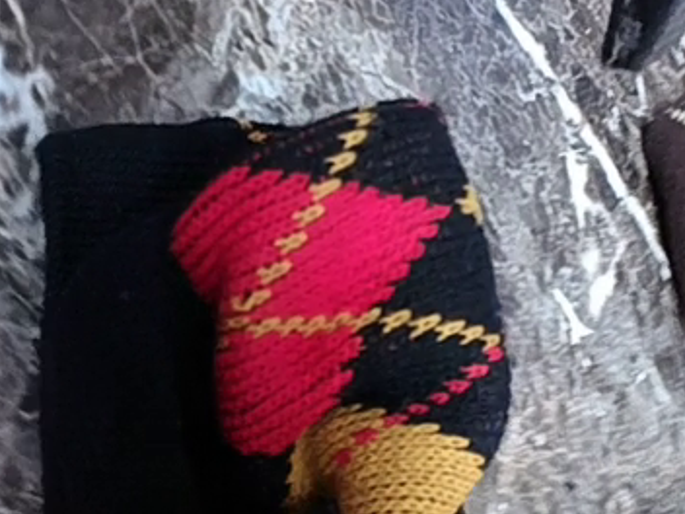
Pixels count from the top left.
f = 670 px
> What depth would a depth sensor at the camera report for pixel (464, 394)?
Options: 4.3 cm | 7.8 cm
7.8 cm
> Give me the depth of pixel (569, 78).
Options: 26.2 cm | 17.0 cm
17.0 cm
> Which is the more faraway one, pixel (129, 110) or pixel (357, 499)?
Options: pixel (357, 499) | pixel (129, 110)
pixel (129, 110)
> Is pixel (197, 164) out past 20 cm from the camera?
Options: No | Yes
No
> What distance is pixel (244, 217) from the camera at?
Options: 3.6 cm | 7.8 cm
7.8 cm
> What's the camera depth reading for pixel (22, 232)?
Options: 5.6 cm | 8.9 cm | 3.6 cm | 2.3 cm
8.9 cm
